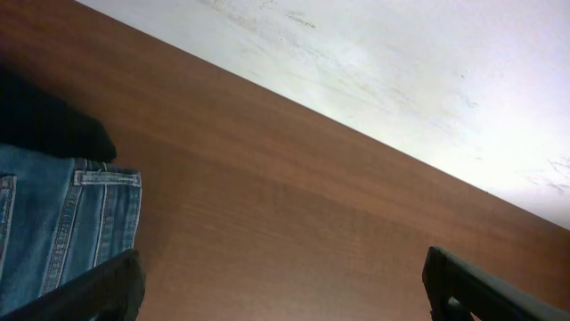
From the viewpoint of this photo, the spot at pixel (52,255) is 9.7 in away.
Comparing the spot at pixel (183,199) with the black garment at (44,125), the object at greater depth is the spot at pixel (183,199).
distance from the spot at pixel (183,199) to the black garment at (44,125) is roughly 7.0 in
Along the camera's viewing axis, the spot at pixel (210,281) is 15.9 in out.
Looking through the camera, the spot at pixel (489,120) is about 17.6 in away.
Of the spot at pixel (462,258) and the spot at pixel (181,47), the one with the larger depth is the spot at pixel (462,258).
